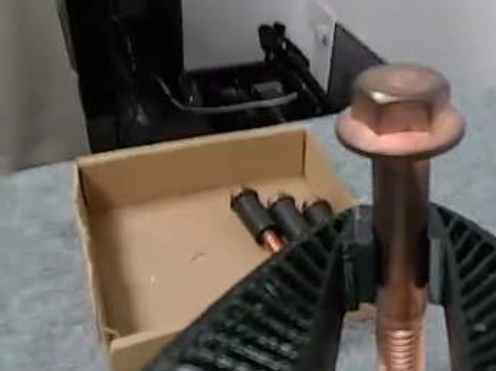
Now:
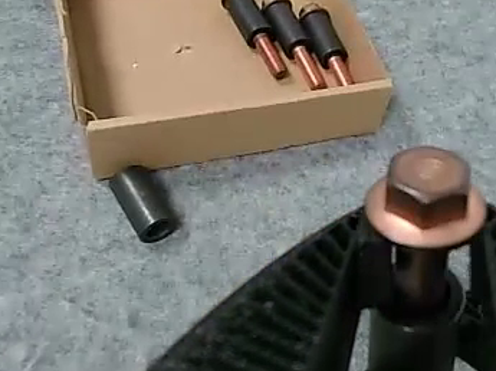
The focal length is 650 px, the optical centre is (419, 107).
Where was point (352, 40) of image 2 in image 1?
hidden
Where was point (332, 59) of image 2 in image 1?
hidden
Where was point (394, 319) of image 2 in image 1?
moved
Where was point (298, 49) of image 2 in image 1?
hidden
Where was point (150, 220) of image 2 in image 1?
out of view
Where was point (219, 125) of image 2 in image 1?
hidden
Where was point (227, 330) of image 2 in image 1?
on the gripper
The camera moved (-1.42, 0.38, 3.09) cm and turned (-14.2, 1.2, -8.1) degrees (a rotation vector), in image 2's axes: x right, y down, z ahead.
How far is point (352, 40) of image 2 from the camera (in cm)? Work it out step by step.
Match in image 1: hidden, so can't triangulate
Depth ≈ 39.0 cm
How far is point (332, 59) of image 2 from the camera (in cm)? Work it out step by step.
Match in image 1: hidden, so can't triangulate
Depth ≈ 39.3 cm
